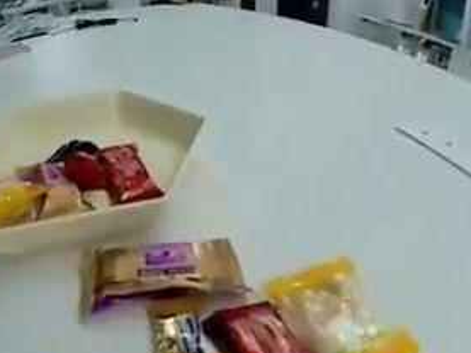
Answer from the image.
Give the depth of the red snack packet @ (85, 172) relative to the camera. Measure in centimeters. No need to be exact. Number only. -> 24
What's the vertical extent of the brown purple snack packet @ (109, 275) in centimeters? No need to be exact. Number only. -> 2
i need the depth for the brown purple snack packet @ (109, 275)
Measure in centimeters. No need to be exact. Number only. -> 17
